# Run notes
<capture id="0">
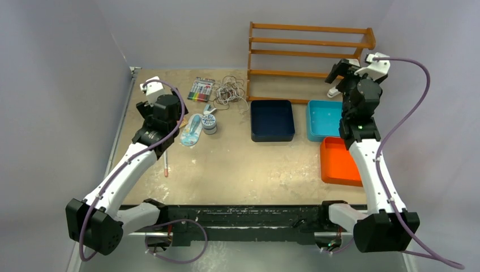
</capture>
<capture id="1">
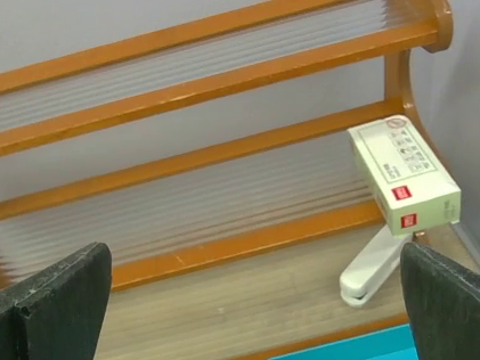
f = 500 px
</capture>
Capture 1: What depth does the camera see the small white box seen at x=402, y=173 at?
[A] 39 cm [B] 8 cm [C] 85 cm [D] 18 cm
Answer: A
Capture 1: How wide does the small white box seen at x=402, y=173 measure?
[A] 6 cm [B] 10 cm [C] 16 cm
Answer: A
